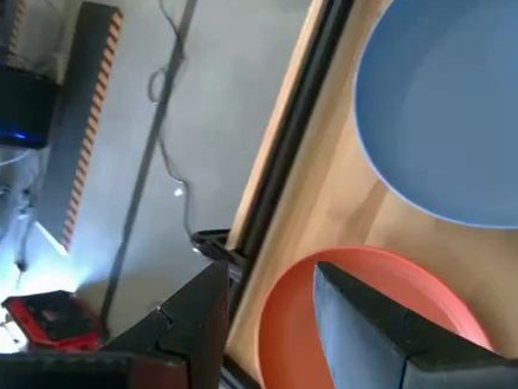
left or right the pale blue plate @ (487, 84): right
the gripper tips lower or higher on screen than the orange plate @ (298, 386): higher
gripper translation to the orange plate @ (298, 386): 4.2 centimeters right, 21.7 centimeters down, 18.2 centimeters forward
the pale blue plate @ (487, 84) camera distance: 27.1 centimeters
